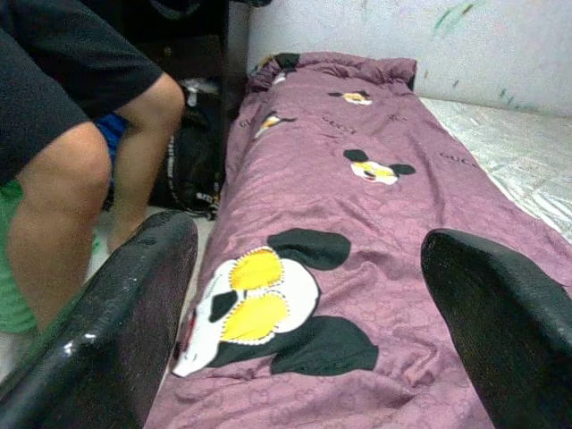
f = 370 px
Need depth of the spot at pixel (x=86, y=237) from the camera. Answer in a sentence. From the lens, the spot at pixel (x=86, y=237) is about 59cm away.
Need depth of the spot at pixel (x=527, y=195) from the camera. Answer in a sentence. From the lens, the spot at pixel (x=527, y=195) is about 76cm away.
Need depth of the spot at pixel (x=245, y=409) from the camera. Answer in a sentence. From the lens, the spot at pixel (x=245, y=409) is about 27cm away.
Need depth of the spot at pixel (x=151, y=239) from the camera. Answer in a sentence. From the lens, the spot at pixel (x=151, y=239) is about 8cm away.
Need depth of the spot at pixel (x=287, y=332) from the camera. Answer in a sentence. From the lens, the spot at pixel (x=287, y=332) is about 34cm away.
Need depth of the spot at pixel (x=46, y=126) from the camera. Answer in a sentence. From the lens, the spot at pixel (x=46, y=126) is about 51cm away.
